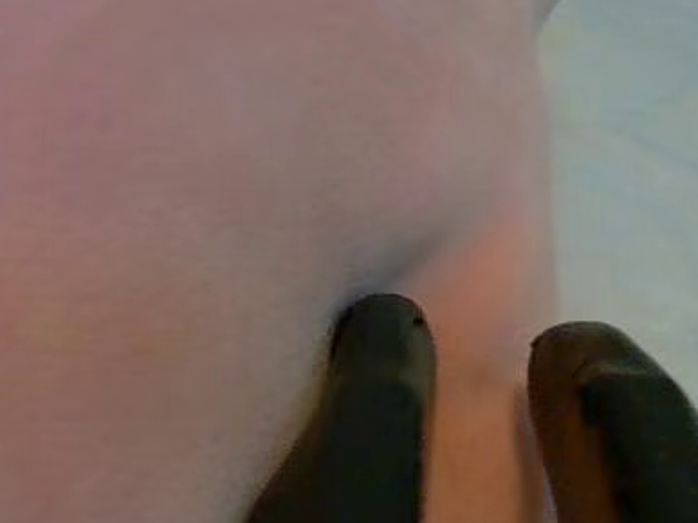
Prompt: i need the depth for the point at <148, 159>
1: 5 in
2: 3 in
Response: 2

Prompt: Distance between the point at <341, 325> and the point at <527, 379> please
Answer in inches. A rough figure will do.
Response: 1 in

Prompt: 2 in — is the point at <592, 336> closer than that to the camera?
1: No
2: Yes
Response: 1

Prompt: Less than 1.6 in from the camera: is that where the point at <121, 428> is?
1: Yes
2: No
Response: 2

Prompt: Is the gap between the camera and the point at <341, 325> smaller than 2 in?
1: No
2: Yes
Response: 1

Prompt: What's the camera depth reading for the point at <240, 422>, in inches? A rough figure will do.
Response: 3 in

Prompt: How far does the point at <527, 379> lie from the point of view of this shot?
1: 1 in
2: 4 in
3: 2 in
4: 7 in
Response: 2

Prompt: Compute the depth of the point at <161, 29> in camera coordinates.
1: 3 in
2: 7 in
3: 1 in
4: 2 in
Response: 1

